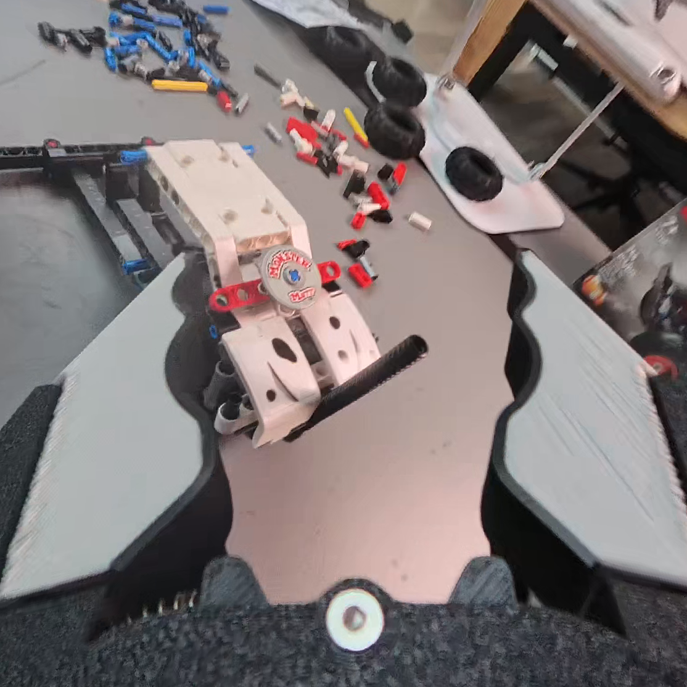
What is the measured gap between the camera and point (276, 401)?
6.41 inches

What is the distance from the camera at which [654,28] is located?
0.315m

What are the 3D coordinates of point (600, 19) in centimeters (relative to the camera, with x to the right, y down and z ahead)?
(18.0, -22.7, 31.9)

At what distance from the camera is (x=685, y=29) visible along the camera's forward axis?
12.22 inches

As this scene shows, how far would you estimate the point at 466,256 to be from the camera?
0.386 m

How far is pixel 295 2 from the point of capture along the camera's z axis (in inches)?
17.61

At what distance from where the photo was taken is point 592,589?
0.063m

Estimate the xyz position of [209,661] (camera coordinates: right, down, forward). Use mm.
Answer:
(-13, 30, 52)

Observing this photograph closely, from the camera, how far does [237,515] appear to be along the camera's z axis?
21.2cm

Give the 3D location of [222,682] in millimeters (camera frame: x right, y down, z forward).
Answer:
(-11, 32, 51)

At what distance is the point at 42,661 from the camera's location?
5.6cm

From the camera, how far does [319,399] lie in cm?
17.3
